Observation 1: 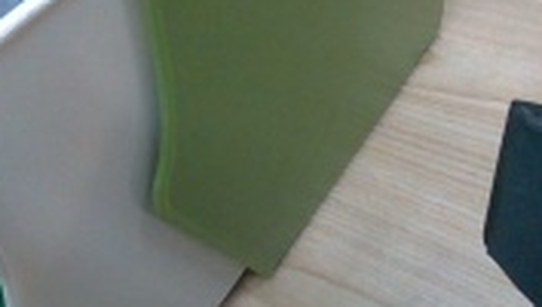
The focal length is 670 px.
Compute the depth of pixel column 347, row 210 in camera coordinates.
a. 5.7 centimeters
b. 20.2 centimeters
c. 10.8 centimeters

b

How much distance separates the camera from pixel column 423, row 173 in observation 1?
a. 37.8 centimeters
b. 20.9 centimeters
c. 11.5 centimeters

b

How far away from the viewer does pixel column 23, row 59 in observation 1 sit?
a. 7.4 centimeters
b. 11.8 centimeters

a

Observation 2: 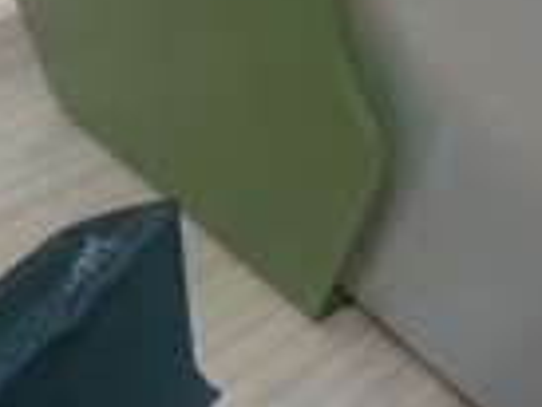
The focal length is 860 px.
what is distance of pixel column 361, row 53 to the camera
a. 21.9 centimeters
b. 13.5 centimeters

b

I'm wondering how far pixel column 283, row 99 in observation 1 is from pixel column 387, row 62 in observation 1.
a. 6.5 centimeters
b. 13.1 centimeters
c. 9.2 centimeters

a

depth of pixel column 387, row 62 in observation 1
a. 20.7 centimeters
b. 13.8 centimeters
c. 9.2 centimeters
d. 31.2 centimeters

a

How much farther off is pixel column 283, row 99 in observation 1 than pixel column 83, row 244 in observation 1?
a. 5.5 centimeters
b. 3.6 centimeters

a

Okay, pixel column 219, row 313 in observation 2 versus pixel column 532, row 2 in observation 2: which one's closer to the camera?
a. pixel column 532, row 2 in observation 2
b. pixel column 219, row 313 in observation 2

a

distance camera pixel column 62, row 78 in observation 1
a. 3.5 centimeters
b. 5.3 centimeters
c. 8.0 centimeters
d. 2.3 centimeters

c

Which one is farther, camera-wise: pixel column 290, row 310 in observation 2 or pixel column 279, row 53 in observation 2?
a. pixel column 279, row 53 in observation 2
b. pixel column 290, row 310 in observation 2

b

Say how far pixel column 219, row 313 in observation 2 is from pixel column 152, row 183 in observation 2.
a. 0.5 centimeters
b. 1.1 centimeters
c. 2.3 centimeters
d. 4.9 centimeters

d

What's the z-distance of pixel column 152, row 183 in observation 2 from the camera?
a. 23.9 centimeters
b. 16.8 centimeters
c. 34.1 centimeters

a

